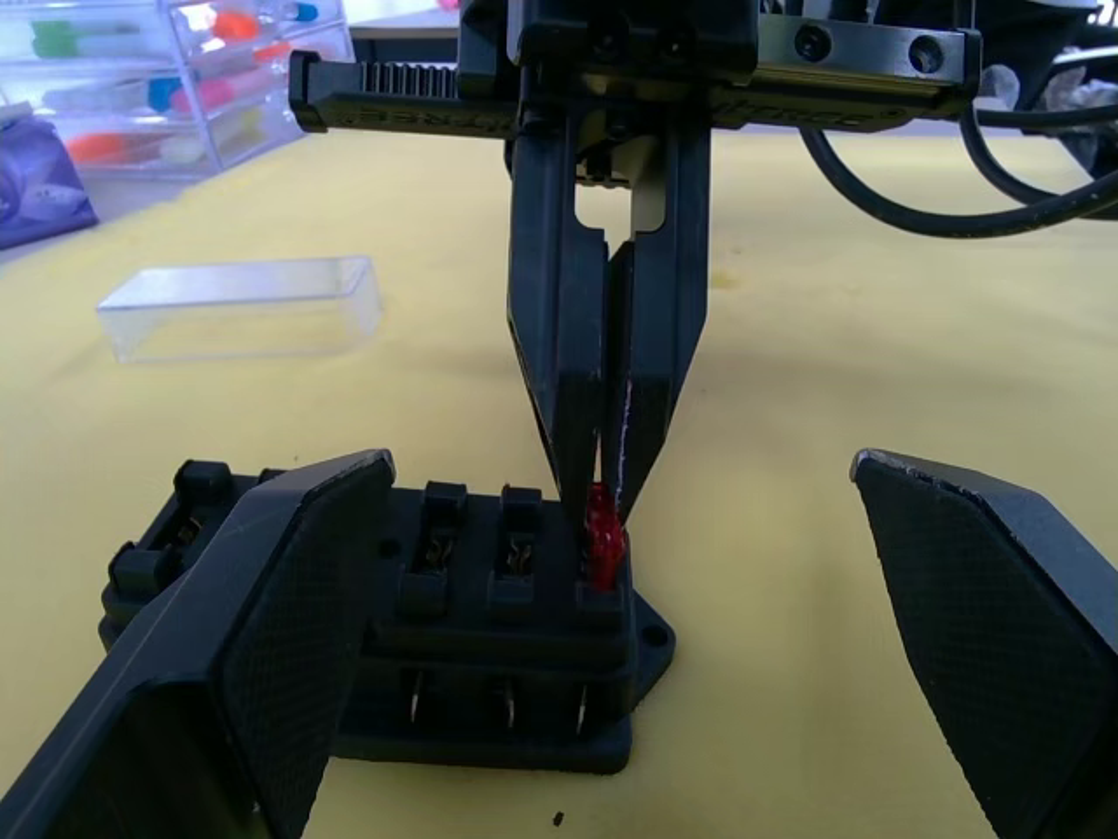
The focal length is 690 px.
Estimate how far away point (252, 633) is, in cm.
6.1
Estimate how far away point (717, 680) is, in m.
0.13
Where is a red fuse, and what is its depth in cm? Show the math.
Pixel: (603, 525)
Edge pixels: (605, 486), (605, 589)
Apparent size = 589 - 486 = 103 px
Actual size: about 1.8 cm
Depth = focal length * actual size / apparent size = 690 * 1.8 / 103 = 12.1 cm
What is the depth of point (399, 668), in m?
0.12
